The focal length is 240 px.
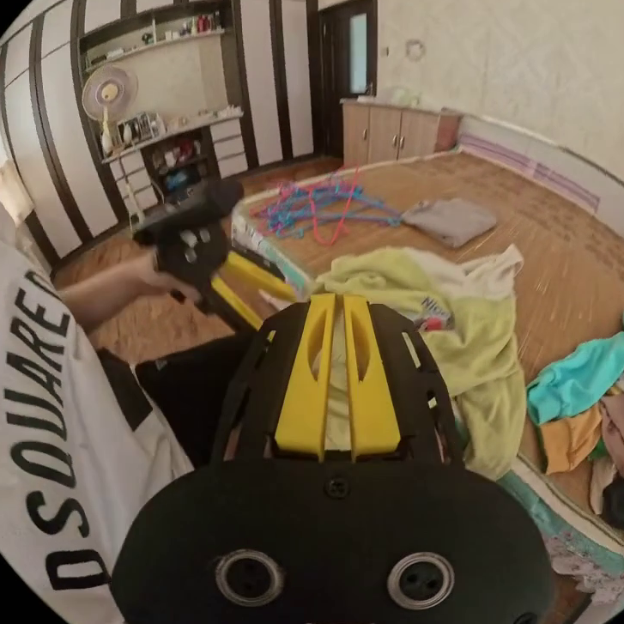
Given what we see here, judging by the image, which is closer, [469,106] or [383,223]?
[383,223]

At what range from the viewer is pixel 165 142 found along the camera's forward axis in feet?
7.827

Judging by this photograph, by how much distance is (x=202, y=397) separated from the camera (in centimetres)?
34.8

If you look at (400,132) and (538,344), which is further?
(400,132)

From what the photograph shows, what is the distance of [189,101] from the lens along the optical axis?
2291 mm

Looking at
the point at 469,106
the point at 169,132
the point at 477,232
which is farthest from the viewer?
the point at 169,132

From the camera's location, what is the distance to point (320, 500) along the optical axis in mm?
44

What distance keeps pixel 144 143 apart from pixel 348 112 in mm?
2465

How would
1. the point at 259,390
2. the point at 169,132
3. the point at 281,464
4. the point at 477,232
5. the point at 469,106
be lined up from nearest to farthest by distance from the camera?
the point at 281,464 → the point at 259,390 → the point at 477,232 → the point at 469,106 → the point at 169,132

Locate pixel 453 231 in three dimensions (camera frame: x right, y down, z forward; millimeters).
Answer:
(485, -275, 713)

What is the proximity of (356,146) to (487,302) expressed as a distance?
262.6 cm

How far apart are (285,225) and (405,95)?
2.390m

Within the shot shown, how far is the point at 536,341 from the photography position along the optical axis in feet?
1.498

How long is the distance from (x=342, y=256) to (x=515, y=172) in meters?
2.074

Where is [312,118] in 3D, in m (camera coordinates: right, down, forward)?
(-0.047, -2.870, 2.929)

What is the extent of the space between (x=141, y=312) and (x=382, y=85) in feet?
11.048

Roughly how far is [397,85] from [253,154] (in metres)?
2.102

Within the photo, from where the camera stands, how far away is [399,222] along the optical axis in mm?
818

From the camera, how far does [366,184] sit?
1103 mm

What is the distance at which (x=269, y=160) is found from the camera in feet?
10.170

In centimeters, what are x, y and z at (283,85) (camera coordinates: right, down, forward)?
(-46.6, -304.5, 240.2)

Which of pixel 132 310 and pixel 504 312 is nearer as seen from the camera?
pixel 504 312

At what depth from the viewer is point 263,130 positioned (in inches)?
108.54
